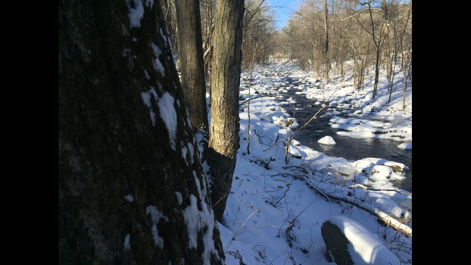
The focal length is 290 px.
* **the snow-covered boulder in foreground @ [353, 243] observed depth:** 3.1 m.
